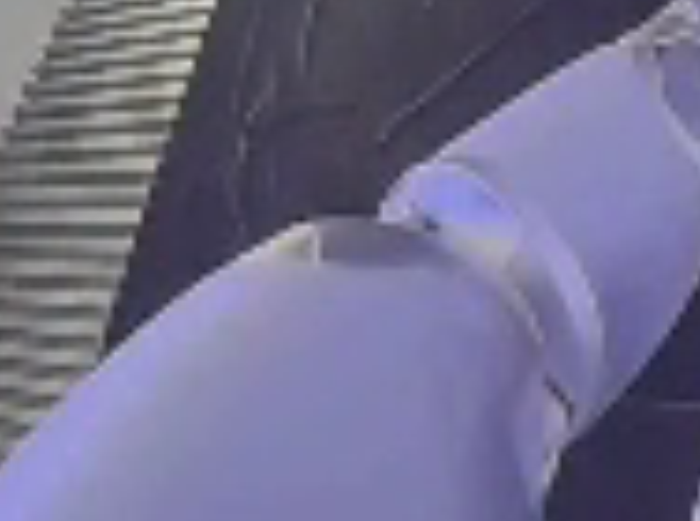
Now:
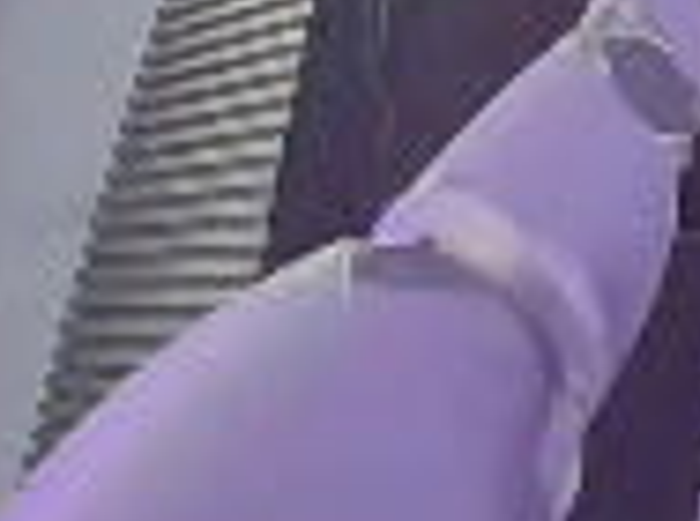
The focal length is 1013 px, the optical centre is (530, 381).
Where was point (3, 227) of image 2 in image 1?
out of view
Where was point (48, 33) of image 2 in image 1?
out of view
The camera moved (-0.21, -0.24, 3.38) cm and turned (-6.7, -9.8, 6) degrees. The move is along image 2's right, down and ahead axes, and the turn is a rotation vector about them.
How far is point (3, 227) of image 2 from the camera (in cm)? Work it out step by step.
Match in image 1: out of view, so can't triangulate
Depth by eye ≈ 165.4 cm
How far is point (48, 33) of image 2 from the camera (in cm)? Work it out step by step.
Match in image 1: out of view, so can't triangulate
Depth by eye ≈ 173.1 cm
